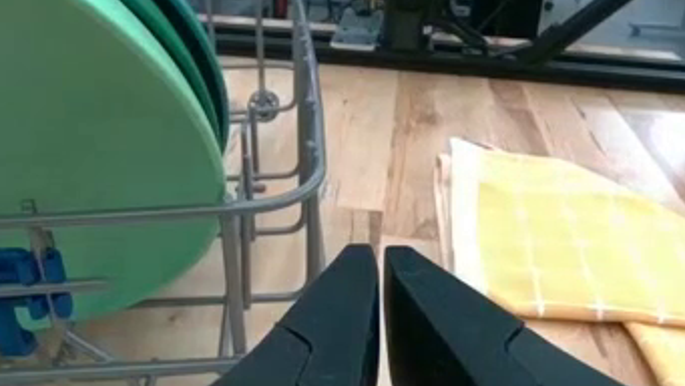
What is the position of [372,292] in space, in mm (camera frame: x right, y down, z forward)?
(4, 13, 87)

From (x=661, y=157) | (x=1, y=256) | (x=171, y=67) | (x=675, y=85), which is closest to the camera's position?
(x=171, y=67)

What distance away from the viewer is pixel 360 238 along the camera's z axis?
42.7 centimetres

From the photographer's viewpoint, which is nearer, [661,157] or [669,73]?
[661,157]

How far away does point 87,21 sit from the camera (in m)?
0.145

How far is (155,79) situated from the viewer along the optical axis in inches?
6.38

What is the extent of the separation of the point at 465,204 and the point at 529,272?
8.0 cm

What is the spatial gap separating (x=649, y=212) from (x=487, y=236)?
0.389ft

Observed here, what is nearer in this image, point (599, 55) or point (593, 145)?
point (593, 145)

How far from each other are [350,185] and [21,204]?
310 mm

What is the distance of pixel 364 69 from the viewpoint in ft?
2.434

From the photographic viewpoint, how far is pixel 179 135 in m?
0.182

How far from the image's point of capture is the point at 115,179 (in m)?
0.195

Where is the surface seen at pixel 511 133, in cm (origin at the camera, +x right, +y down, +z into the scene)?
(15.2, -5.4, 59.3)

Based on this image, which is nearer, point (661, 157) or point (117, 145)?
point (117, 145)

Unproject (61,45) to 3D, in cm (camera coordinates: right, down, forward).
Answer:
(-6.7, -3.5, 15.1)

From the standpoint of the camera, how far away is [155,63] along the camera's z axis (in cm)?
15.9

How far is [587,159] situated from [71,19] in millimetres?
487

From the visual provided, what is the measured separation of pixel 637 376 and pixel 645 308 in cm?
4.6

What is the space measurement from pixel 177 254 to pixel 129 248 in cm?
1.7

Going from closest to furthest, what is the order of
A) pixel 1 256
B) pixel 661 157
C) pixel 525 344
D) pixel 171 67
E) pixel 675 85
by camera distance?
1. pixel 525 344
2. pixel 171 67
3. pixel 1 256
4. pixel 661 157
5. pixel 675 85

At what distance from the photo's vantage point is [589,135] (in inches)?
23.51

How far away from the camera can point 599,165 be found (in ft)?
1.773
